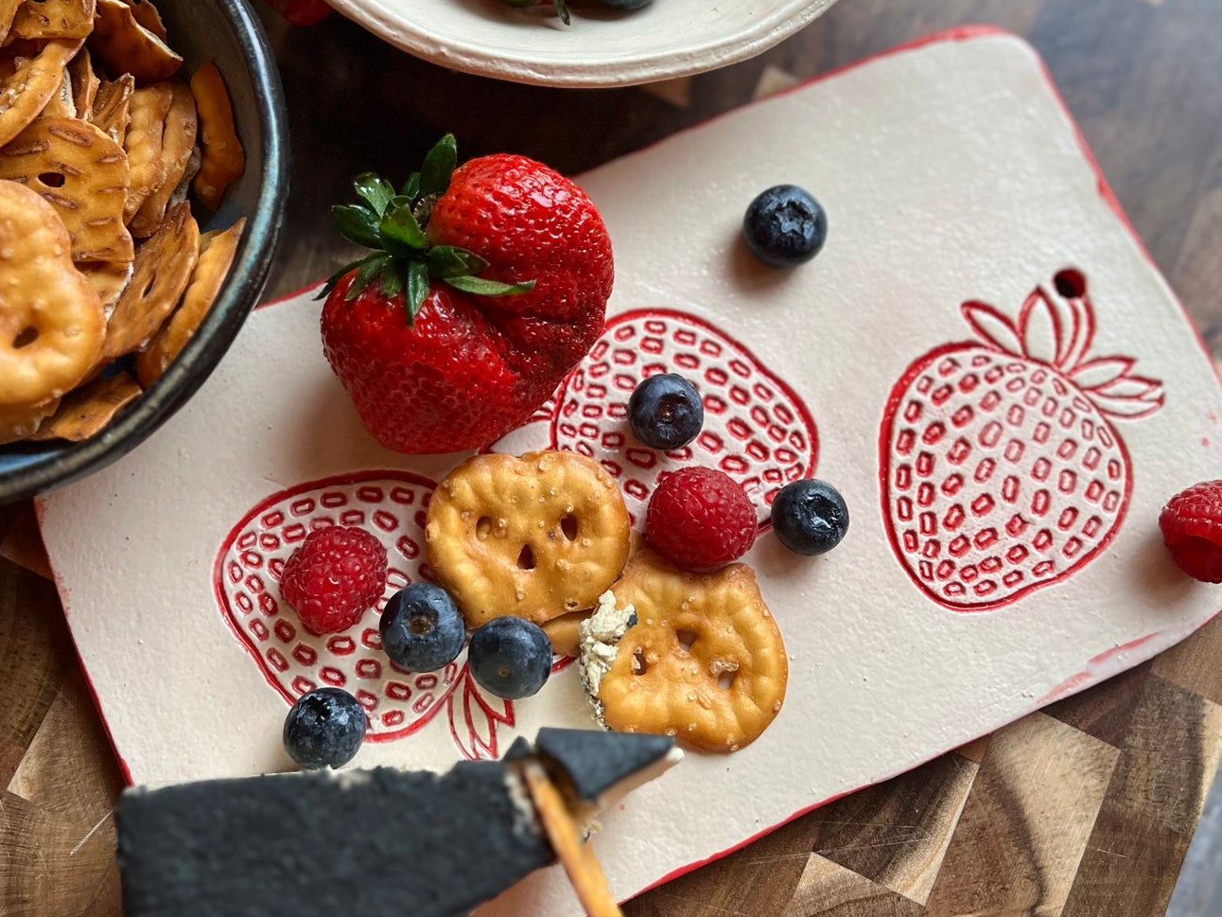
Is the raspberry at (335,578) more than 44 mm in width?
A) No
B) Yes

A

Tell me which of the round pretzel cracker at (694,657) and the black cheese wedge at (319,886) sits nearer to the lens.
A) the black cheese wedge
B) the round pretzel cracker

A

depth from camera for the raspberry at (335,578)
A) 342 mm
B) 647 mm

A

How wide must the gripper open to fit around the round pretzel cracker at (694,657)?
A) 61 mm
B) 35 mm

B

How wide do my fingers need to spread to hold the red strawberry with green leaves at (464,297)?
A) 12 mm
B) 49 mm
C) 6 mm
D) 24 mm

B

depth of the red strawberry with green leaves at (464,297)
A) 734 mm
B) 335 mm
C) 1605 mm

B

